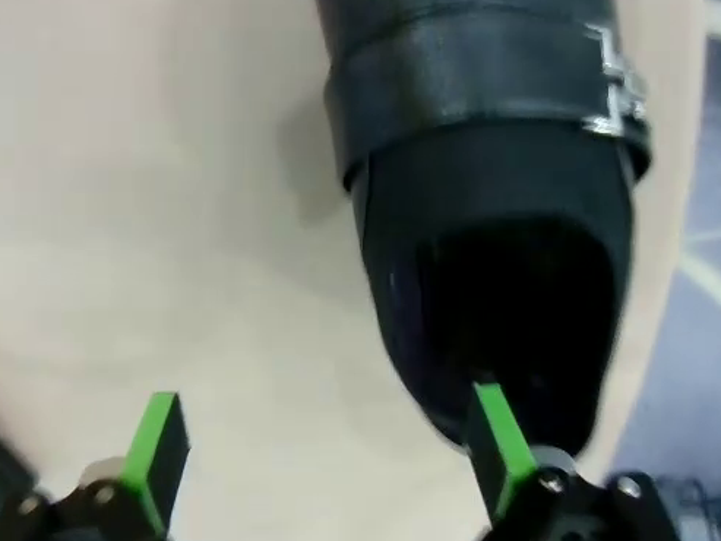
<question>Compute the depth of the spot at (122, 392) in camera coordinates. Use a full sentence.</question>
<answer>The range from the camera to the spot at (122, 392) is 0.311 meters.</answer>
<question>the depth at the spot at (16, 0)? Use a full sentence.</question>
<answer>From the viewpoint of this photo, the spot at (16, 0) is 0.165 meters away.</answer>
<question>State how much farther from the camera the spot at (338, 483) is than the spot at (610, 139). Use a full sentence.</question>
<answer>The camera's distance to the spot at (338, 483) is greater than its distance to the spot at (610, 139) by 0.245 meters.</answer>
